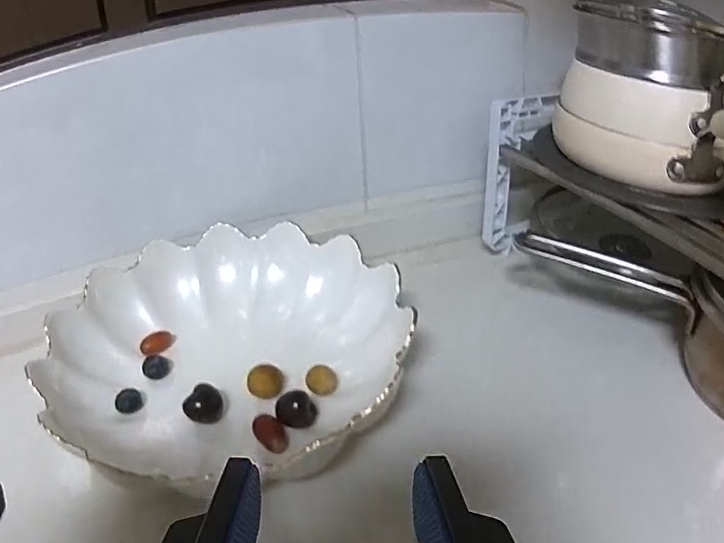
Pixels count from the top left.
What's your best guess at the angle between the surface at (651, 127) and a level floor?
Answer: 75 degrees
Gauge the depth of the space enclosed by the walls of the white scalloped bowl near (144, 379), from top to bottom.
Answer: 5.9 centimeters
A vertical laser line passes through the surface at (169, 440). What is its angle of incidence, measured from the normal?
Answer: 3 degrees
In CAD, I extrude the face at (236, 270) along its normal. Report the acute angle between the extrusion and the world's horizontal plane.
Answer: 39 degrees
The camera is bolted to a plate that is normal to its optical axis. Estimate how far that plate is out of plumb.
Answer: 32 degrees
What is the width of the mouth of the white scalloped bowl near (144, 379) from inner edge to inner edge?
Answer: 26.6 centimeters
